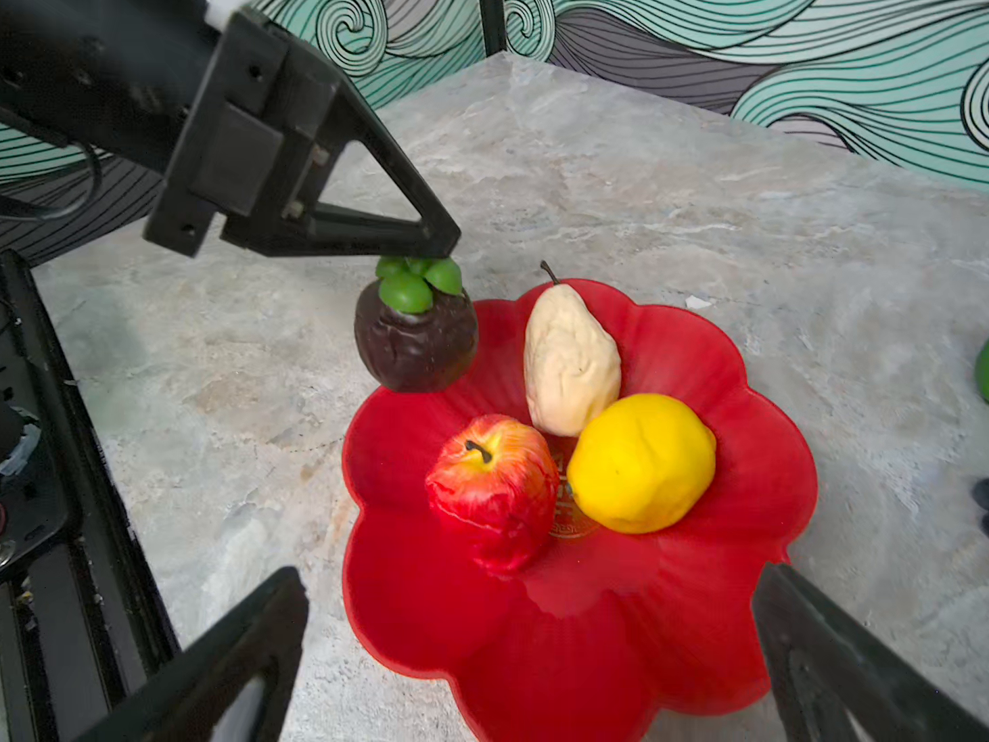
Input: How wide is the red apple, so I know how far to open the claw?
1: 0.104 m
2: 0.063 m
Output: 2: 0.063 m
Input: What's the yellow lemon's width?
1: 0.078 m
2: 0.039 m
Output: 1: 0.078 m
